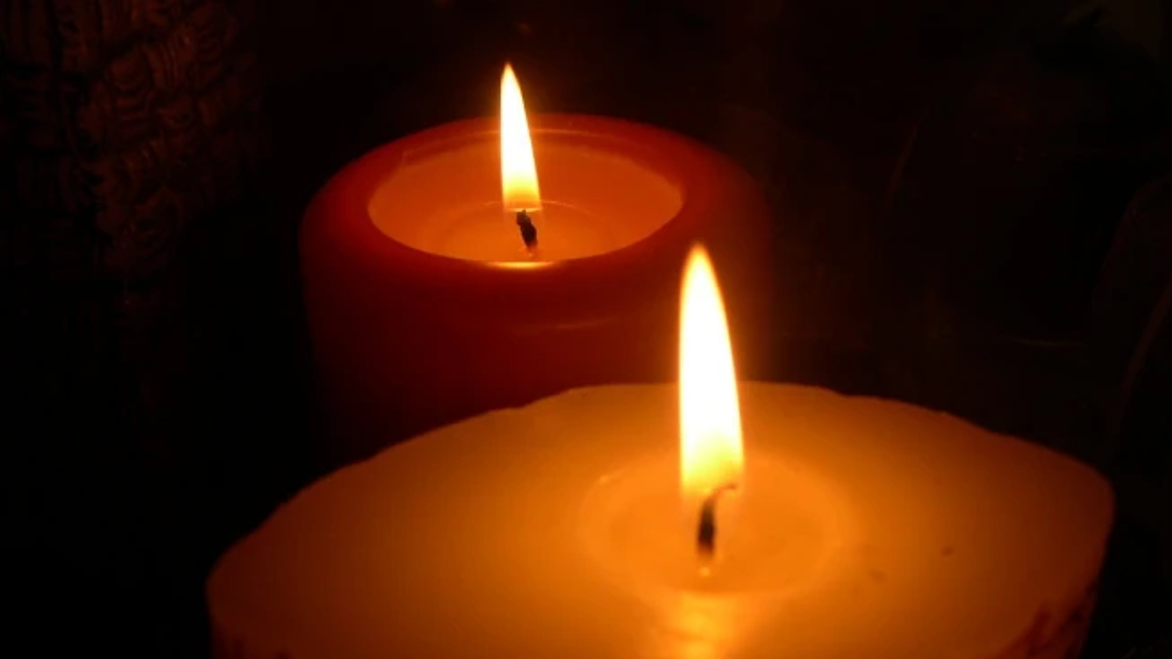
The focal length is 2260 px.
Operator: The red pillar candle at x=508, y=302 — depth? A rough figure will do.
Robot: 13 inches
